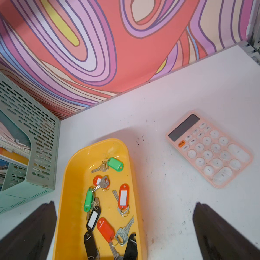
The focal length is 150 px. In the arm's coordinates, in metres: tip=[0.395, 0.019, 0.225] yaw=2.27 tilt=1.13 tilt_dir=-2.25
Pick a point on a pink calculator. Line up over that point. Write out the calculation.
Pink calculator: pixel (209, 149)
Where the gripper would land: (174, 232)
Error right in the picture: about 0.093 m
Error up in the picture: about 0.128 m
Picture right, in the arm's axes = (cos(yaw), sin(yaw)) = (cos(2.27), sin(2.27)) = (-0.644, 0.765)
Picture up, in the arm's axes = (-sin(yaw), cos(yaw)) = (-0.765, -0.644)
Move = error right * picture right + error up * picture up = 0.093 * (-0.644, 0.765) + 0.128 * (-0.765, -0.644) = (-0.158, -0.011) m
Goal = tip + move = (0.395, 0.019) + (-0.158, -0.011) = (0.237, 0.008) m
Length of the move = sqrt((-0.158)^2 + (-0.011)^2) = 0.158 m
Lined up already (within 0.02 m)? 0.158 >= 0.02, so no
